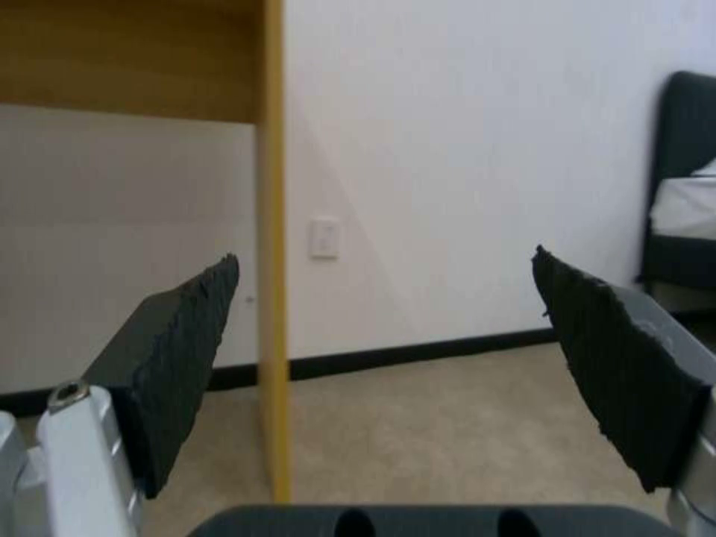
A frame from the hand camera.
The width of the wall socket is 9 cm.
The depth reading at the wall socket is 112 cm.
